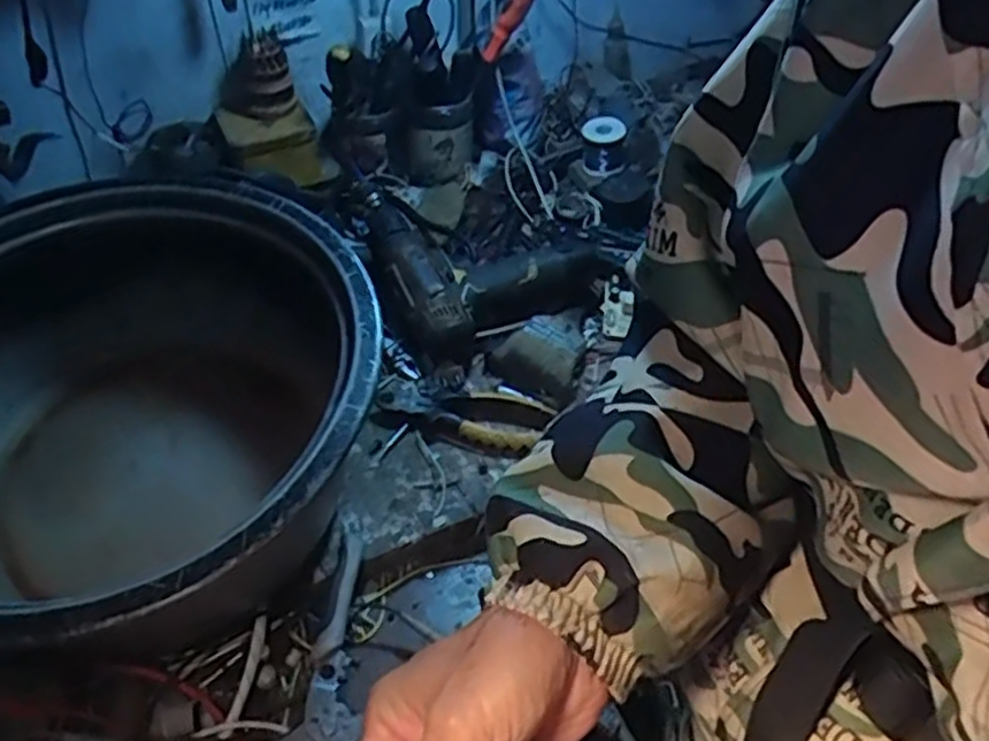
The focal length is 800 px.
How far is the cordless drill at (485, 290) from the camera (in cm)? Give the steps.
Edges: (353, 191), (616, 267)
Actual size: about 28.0 cm
Apparent size = sqrt((616 - 353)^2 + (267 - 191)^2) = 274 px
Distance from the camera = focal length * actual size / apparent size = 800 * 28.0 / 274 = 81.8 cm
